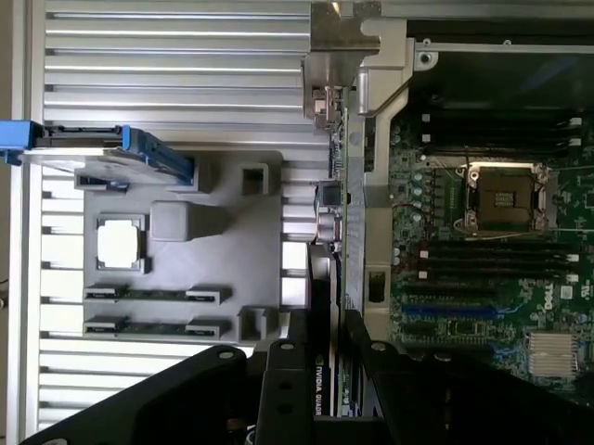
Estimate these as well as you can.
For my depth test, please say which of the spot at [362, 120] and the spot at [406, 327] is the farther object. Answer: My answer is the spot at [406, 327].
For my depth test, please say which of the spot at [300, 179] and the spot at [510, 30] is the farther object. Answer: My answer is the spot at [300, 179].
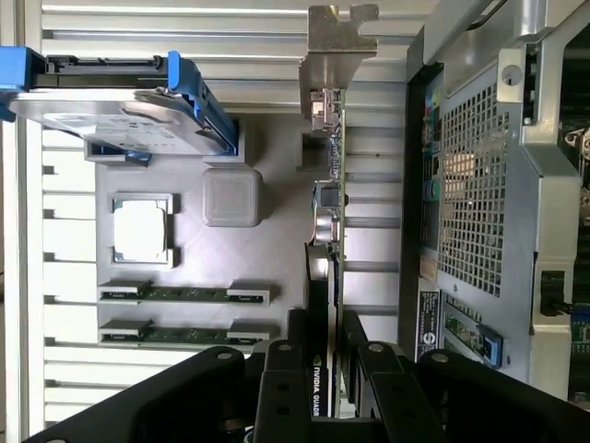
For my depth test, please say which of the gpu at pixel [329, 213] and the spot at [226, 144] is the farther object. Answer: My answer is the spot at [226, 144].
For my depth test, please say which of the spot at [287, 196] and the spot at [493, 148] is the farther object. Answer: My answer is the spot at [287, 196].
